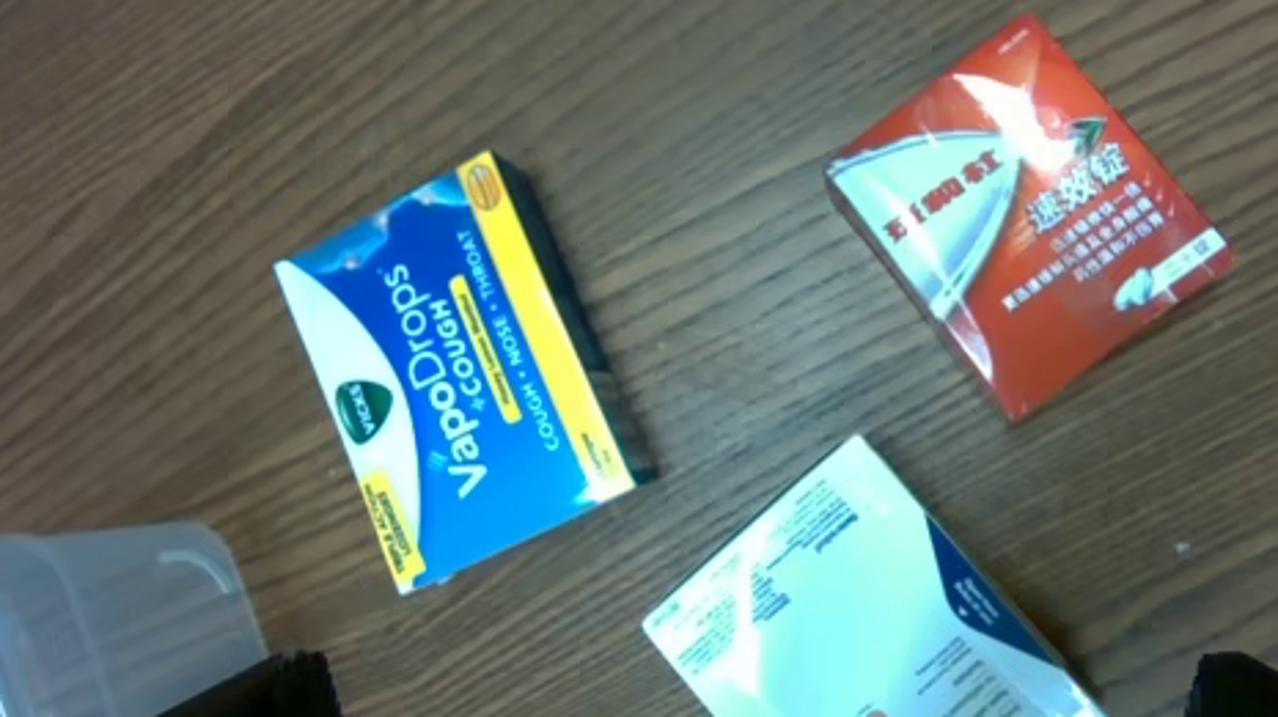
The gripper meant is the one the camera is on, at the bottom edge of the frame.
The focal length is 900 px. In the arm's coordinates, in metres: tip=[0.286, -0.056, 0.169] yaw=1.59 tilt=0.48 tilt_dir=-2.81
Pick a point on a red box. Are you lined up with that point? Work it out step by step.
Red box: pixel (1034, 226)
Spot straight below the gripper: (836, 523)
Error right in the image ~ 0.053 m
Error up in the image ~ 0.080 m
Image right, in the arm's axes = (cos(yaw), sin(yaw)) = (cos(1.59), sin(1.59)) = (-0.019, 1.000)
Image up, in the arm's axes = (-sin(yaw), cos(yaw)) = (-1.000, -0.019)
Move = error right * image right + error up * image up = 0.053 * (-0.019, 1.000) + 0.080 * (-1.000, -0.019) = (-0.081, 0.051) m
Goal = tip + move = (0.286, -0.056) + (-0.081, 0.051) = (0.205, -0.005) m
Distance to move = sqrt((-0.081)**2 + 0.051**2) = 0.096 m
Lined up (within 0.02 m)? 0.096 >= 0.02, so no
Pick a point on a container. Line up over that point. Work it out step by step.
Container: pixel (50, 635)
Spot straight below the gripper: (836, 523)
Error right in the image ~ -0.198 m
Error up in the image ~ -0.029 m
Image right, in the arm's axes = (cos(yaw), sin(yaw)) = (cos(1.59), sin(1.59)) = (-0.019, 1.000)
Image up, in the arm's axes = (-sin(yaw), cos(yaw)) = (-1.000, -0.019)
Move = error right * image right + error up * image up = -0.198 * (-0.019, 1.000) + (-0.029) * (-1.000, -0.019) = (0.033, -0.197) m
Goal = tip + move = (0.286, -0.056) + (0.033, -0.197) = (0.319, -0.253) m
Distance to move = sqrt(0.033**2 + (-0.197)**2) = 0.200 m
Already lined up (within 0.02 m)? 0.200 >= 0.02, so no
